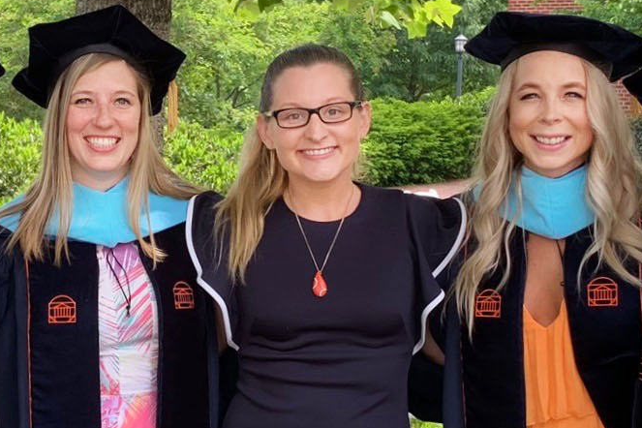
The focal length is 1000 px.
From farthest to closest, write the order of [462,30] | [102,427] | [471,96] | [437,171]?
[462,30]
[471,96]
[437,171]
[102,427]

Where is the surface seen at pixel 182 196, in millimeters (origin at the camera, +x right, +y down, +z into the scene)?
(-377, -49, 2719)

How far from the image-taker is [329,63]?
8.46 ft

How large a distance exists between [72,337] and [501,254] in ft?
3.54

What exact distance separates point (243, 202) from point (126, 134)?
1.16ft

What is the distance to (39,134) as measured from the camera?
918 centimetres

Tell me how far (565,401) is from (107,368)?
3.72 ft

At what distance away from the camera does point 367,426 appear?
7.97 ft

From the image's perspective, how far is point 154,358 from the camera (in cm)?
251

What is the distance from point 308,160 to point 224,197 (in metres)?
0.37

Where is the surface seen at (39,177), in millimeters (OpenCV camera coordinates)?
(-732, -94, 2593)

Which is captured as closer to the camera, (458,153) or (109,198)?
(109,198)

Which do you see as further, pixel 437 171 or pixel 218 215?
pixel 437 171

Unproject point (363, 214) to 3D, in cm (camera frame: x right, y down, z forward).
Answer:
(11, 0, 263)

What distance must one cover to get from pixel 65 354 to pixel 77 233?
1.00 ft

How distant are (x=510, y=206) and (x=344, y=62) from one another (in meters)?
0.57

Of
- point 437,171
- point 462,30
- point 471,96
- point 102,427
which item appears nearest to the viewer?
point 102,427

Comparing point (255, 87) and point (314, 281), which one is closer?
point (314, 281)

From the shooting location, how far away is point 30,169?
8399 mm

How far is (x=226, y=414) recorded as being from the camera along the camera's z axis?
2577 millimetres

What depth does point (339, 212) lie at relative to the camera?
8.61 feet

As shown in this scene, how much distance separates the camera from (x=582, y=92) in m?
2.51

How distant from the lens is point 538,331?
2.48 metres
